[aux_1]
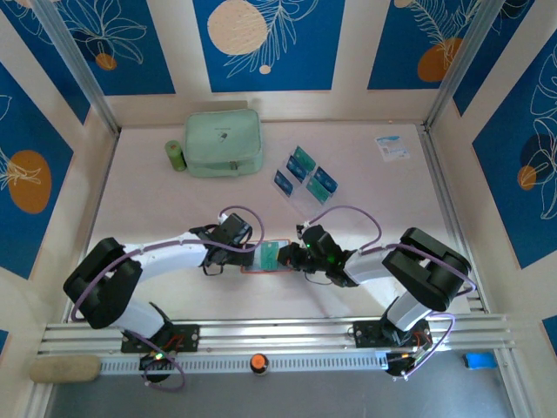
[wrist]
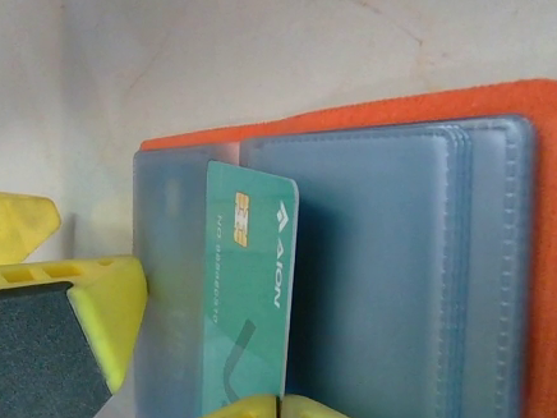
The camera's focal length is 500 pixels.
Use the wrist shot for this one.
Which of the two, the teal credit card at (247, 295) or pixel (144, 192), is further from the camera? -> pixel (144, 192)
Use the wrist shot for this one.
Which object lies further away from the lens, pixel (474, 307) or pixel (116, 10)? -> pixel (116, 10)
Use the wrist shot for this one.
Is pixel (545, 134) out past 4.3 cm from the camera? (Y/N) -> Y
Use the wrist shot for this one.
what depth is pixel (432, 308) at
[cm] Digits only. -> 8.0
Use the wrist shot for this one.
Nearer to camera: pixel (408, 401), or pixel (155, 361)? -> pixel (408, 401)
